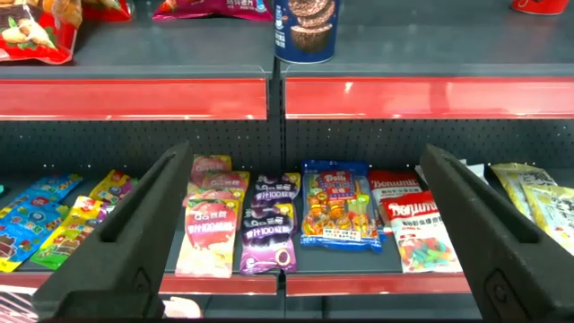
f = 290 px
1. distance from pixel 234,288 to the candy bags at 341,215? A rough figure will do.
~26 cm
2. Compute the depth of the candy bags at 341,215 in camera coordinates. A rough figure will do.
I'd say 62 cm.
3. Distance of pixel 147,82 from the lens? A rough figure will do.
Its depth is about 28 cm.
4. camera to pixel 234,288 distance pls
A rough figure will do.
Somewhere near 57 cm.
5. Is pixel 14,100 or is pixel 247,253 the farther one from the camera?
pixel 247,253
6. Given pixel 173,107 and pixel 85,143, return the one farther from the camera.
pixel 85,143
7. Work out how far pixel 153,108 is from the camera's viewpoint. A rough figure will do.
28 cm, roughly.
